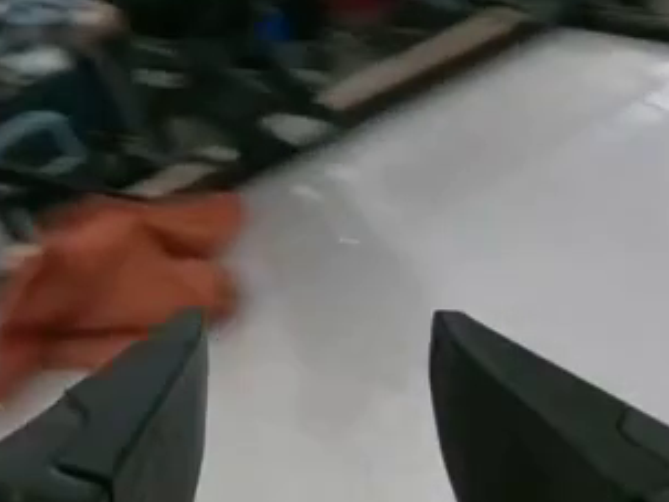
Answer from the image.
the point at <394, 467> z distance from camera: 0.357 m
closer: the point at <659, 472> or the point at <608, 107>: The point at <659, 472>
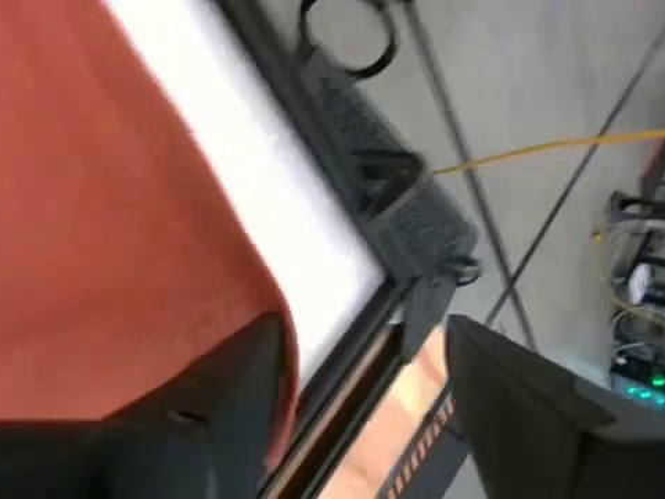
the point at <463, 373> z distance from camera: 0.095 m
closer: the point at <416, 345> or the point at <201, 49>: The point at <201, 49>
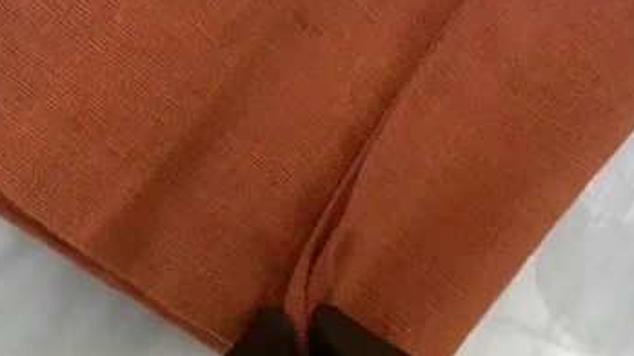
the point at <407, 73> z distance from camera: 0.118 m
closer: the point at <587, 249> or the point at <120, 64>: The point at <120, 64>
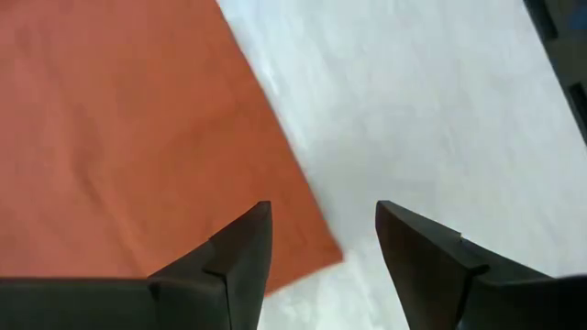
the point at <363, 120> z distance from camera: 0.158 m
closer: the point at <558, 247> or the point at <27, 152>: The point at <558, 247>
